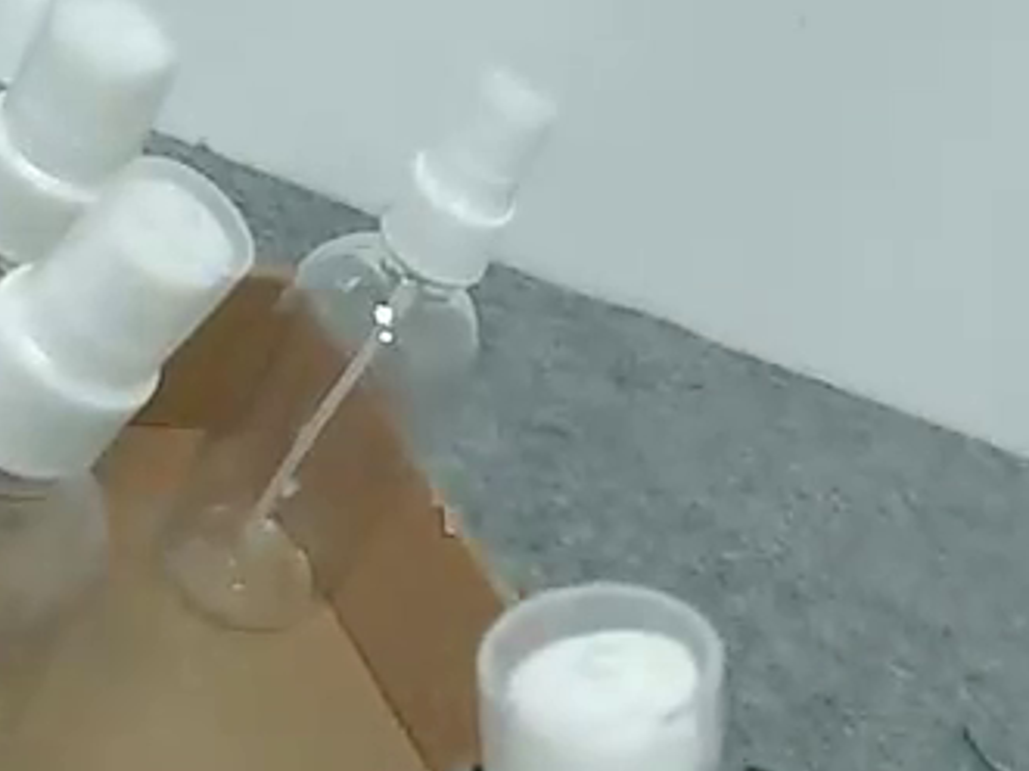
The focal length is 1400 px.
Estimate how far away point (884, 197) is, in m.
0.633
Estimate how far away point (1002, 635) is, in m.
0.598
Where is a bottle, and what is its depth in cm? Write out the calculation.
Position in the image: (377, 346)
Endpoints: (212, 614), (522, 82)
Apparent size = sqrt((522 - 212)^2 + (614 - 82)^2) = 616 px
Physical size ≈ 16.8 cm
Depth = focal length * physical size / apparent size = 1400 * 16.8 / 616 = 38.2 cm
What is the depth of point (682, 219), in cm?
61.8
